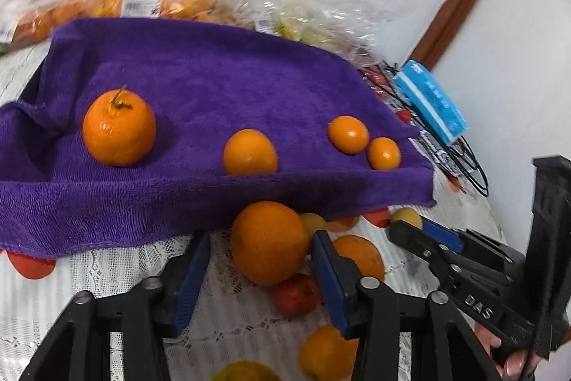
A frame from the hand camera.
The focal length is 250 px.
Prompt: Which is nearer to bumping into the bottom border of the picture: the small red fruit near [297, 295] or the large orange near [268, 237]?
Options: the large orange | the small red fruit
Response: the small red fruit

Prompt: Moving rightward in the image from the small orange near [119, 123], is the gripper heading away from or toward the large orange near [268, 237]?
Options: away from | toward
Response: toward

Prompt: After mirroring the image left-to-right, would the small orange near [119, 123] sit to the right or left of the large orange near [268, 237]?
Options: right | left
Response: right

